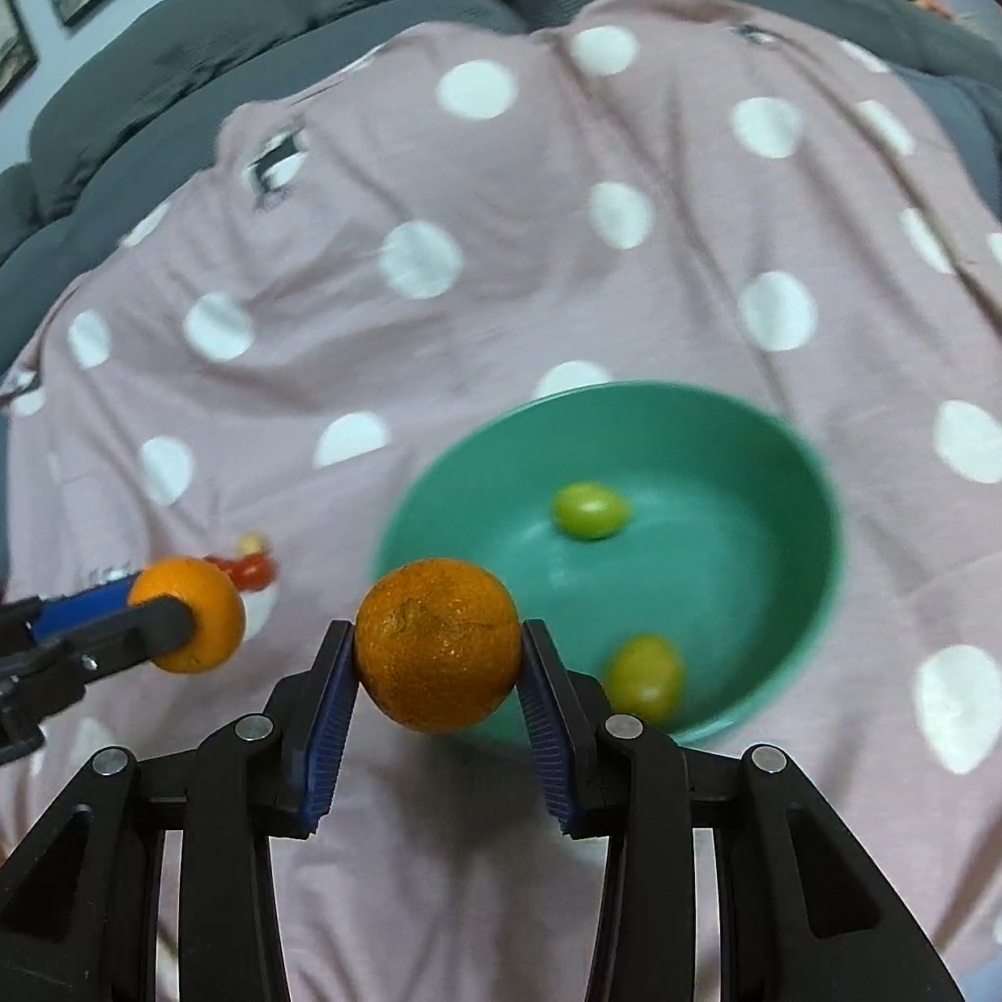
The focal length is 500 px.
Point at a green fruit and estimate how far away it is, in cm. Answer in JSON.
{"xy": [586, 509], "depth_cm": 27.4}
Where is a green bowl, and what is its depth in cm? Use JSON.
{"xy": [726, 561], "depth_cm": 23.4}
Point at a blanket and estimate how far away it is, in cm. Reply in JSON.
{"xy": [474, 224], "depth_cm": 38.7}
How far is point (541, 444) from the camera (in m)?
0.285
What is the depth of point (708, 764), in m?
0.069
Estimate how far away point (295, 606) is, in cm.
35.3
